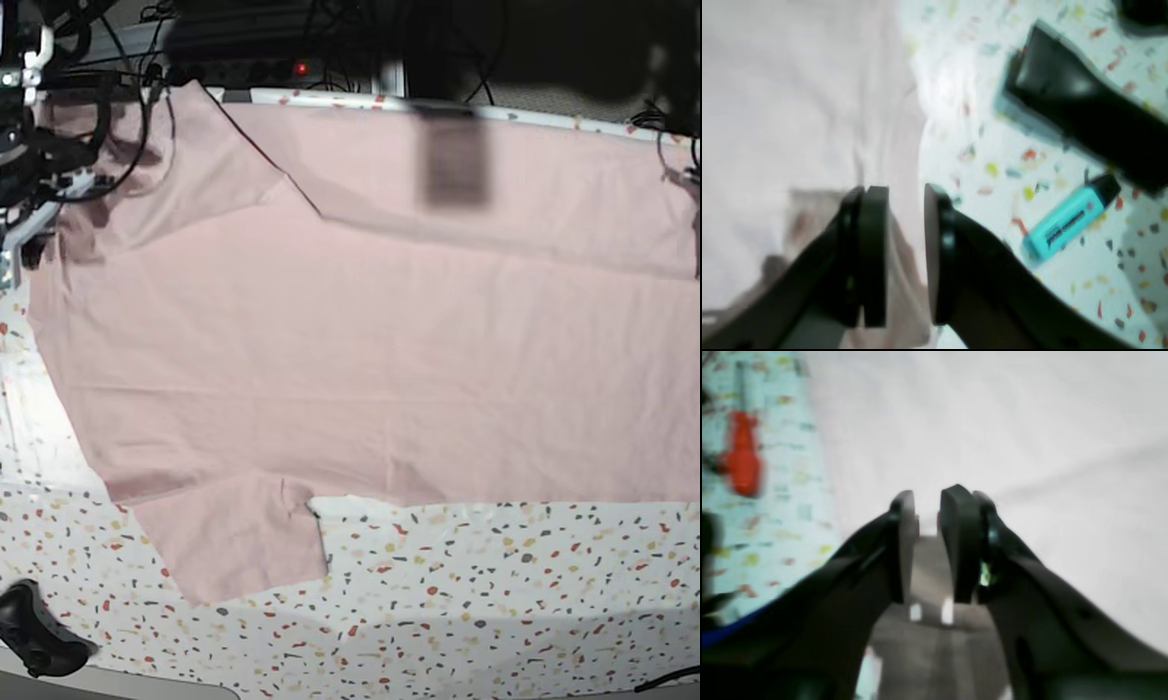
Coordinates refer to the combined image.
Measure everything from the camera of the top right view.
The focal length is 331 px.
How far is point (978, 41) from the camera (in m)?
0.28
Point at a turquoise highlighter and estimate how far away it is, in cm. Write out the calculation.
Pixel: (1067, 219)
Edge pixels: (1061, 202), (1084, 228)
Apparent size = √((1084 - 1061)² + (228 - 202)²) = 35 px
True size ≈ 2.8 cm
Depth = focal length · true size / apparent size = 331 · 2.8 / 35 = 26.5 cm
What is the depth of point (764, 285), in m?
0.20
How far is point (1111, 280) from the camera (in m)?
0.28
